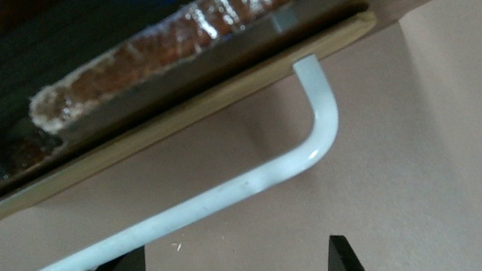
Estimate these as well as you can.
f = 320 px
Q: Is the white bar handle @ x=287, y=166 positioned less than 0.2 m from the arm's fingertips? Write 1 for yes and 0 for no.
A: 1
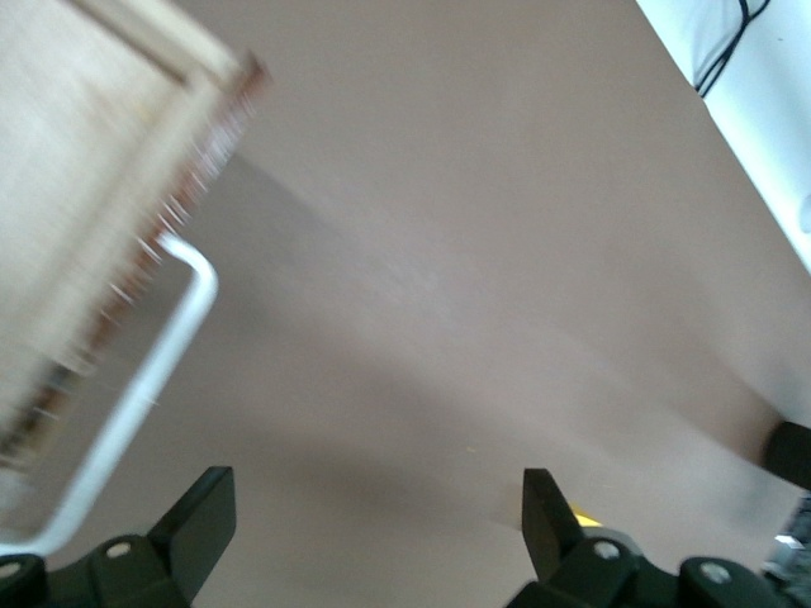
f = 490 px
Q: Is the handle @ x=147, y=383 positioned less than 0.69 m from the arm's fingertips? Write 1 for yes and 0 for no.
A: 1
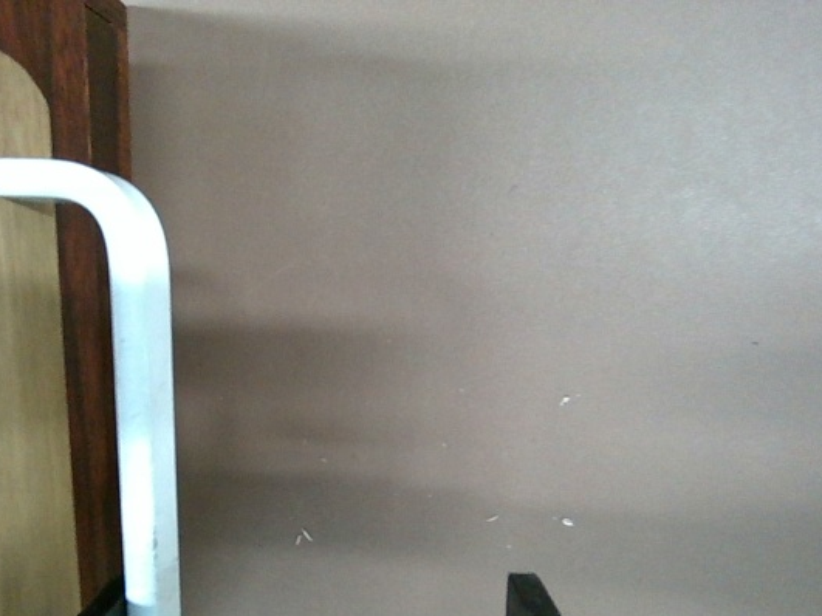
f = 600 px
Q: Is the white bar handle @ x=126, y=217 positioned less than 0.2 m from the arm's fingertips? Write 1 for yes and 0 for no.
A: 1
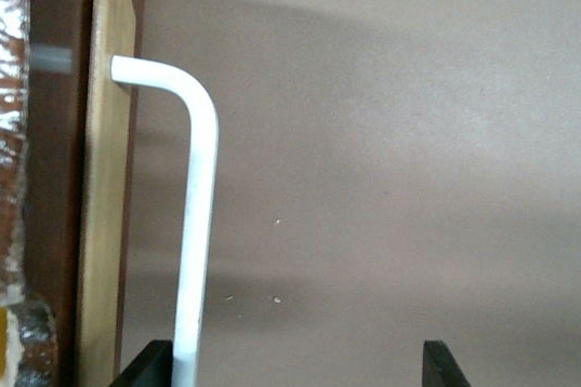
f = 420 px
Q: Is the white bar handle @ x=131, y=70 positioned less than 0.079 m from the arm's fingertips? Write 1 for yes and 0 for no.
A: 0
